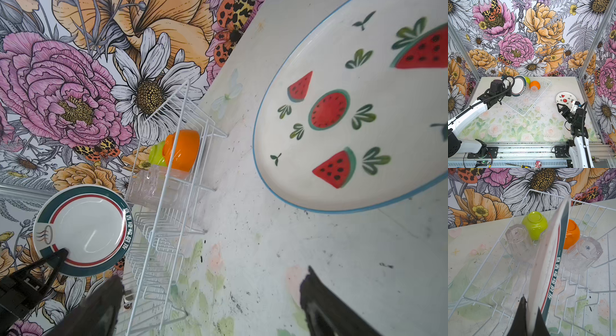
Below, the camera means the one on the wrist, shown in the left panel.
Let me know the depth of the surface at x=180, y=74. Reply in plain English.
Its depth is about 20.6 inches.
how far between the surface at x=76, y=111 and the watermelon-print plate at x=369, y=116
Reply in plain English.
The distance is about 27.2 inches.
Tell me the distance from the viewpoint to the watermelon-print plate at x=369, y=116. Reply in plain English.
Depth: 6.8 inches.
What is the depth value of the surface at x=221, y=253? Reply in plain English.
Depth: 12.4 inches.
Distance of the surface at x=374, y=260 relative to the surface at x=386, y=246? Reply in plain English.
Estimated: 0.6 inches.
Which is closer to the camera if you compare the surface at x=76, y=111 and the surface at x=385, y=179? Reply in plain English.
The nearer one is the surface at x=385, y=179.
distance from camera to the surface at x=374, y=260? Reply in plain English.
Close to 6.5 inches.
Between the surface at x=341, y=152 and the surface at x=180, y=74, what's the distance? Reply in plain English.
They're about 18.5 inches apart.
